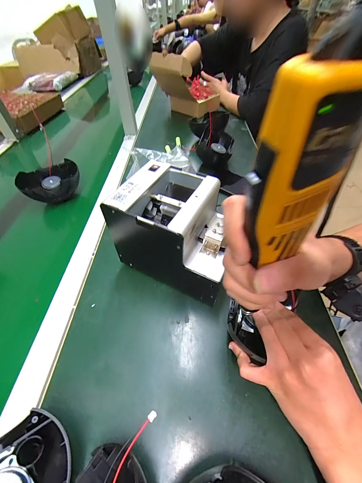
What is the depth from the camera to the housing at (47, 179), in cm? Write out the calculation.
Edge pixels: (17, 188), (79, 170)
Physical size parallel to the image plane ≈ 15.5 cm
Size in the image = √((79 - 17)² + (188 - 170)²) = 65 px
Focal length ≈ 210 px
Depth = focal length · physical size / size in the image = 210 · 15.5 / 65 = 50.1 cm
